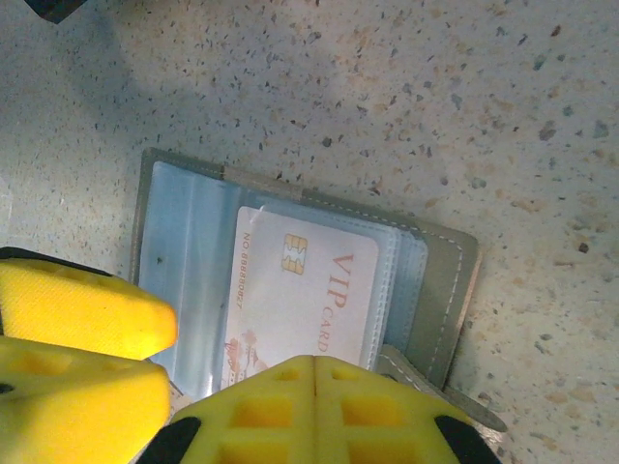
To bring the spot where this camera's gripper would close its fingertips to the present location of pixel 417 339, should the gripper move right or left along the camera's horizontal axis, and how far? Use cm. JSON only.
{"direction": "right", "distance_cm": 2.7}

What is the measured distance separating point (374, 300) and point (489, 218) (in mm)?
36

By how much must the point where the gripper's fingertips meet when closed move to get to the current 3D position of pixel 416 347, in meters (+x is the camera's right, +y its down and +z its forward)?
(0.027, -0.004, 0.009)

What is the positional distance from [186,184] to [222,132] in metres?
0.026

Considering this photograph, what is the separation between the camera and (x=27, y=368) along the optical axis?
0.082 meters

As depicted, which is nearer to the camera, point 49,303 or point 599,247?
point 599,247

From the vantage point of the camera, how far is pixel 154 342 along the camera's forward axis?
5.63 inches

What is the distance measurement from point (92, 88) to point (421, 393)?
10.09 inches

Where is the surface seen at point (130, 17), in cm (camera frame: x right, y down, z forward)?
(-9.8, -11.9, 20.4)

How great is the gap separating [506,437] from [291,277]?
7.1 centimetres

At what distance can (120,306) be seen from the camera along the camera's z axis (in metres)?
0.139

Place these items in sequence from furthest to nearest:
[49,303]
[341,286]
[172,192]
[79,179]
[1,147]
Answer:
[1,147] → [79,179] → [172,192] → [49,303] → [341,286]

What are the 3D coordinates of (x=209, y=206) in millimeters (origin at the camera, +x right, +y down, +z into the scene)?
(-39, -11, 146)

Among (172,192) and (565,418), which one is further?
(172,192)

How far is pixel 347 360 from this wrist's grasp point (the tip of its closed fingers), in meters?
0.017

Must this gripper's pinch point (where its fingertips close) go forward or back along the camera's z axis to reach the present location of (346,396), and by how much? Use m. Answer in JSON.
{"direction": "back", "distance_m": 0.023}

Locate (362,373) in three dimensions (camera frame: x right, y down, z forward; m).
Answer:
(0.011, 0.029, 0.079)

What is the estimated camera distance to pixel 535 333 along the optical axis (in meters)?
0.089

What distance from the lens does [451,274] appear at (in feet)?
0.328

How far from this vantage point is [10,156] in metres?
0.342

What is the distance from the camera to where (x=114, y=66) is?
215 mm

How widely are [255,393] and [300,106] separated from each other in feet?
0.316

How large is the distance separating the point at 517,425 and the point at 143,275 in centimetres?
16.1

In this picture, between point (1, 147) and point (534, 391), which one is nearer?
point (534, 391)

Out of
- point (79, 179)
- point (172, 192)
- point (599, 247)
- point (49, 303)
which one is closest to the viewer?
point (599, 247)

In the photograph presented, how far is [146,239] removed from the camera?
0.177 m

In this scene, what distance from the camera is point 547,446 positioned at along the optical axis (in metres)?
0.088
